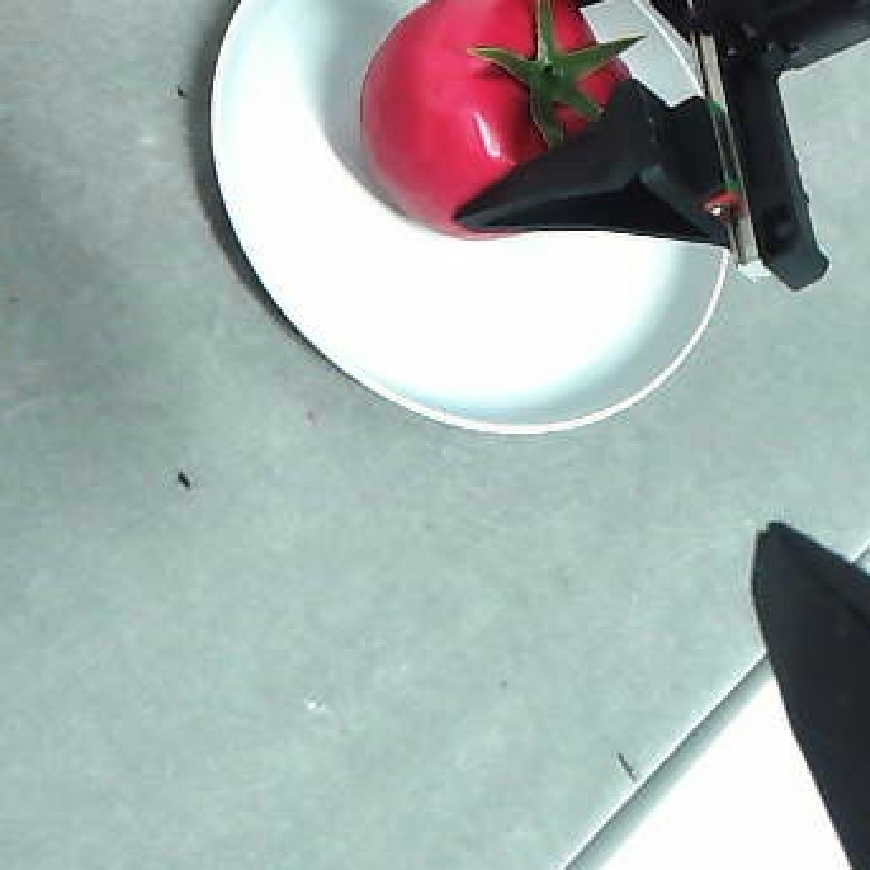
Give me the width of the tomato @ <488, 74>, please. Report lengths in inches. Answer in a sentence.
In reality, the tomato @ <488, 74> is 3.0 in wide.
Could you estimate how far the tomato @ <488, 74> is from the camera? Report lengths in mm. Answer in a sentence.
From where the picture was taken, the tomato @ <488, 74> is about 326 mm away.
